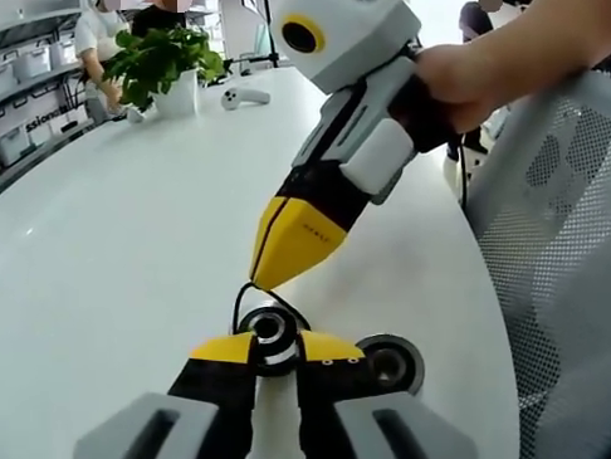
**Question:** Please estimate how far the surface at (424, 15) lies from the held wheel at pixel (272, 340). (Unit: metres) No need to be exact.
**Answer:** 6.16 metres

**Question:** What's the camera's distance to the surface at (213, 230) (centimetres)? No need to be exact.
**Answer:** 23 centimetres

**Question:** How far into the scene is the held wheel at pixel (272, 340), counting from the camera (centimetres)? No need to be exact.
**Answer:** 12 centimetres

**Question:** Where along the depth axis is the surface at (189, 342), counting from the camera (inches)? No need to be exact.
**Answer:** 6 inches

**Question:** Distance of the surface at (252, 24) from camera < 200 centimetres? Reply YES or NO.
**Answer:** NO

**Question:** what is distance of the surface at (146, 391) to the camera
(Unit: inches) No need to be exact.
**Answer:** 4 inches

